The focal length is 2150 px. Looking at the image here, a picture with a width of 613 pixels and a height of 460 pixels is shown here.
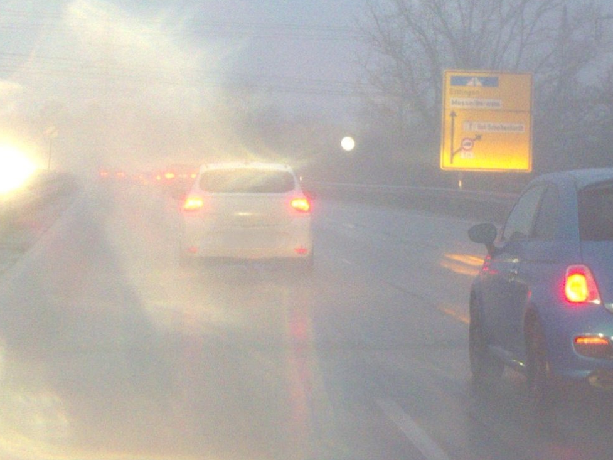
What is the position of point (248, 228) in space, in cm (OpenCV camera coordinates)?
(-70, -1, 2608)

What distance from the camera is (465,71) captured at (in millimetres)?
70994

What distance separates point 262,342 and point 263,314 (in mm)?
348

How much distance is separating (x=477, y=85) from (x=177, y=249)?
45589 mm

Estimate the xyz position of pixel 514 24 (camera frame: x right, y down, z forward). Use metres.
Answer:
(6.84, -6.72, 70.89)

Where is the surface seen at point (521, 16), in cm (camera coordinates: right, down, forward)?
(703, -695, 7086)

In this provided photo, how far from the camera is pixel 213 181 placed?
85.6 feet

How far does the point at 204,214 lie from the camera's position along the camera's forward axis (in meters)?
26.1

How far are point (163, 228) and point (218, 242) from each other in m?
0.69

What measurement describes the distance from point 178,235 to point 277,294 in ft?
4.60

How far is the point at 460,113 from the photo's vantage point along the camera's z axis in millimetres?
71027

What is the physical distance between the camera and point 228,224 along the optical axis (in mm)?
26067

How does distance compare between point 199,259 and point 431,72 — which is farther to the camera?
point 431,72

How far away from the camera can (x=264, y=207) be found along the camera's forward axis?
26135 mm

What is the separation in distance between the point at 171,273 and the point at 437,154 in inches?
1803

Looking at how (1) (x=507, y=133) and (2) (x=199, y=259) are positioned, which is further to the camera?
(1) (x=507, y=133)

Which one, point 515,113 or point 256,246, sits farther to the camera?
point 515,113

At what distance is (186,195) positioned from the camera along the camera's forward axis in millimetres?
26134

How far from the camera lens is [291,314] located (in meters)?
26.3

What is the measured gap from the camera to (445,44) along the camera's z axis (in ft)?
233

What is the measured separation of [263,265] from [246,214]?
0.64 m
